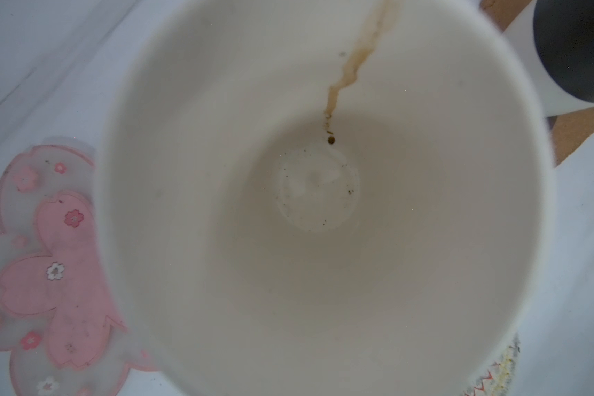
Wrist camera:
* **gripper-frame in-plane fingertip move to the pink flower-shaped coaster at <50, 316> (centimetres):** left by 16; down by 4
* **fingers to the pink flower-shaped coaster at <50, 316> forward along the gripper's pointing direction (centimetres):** 4
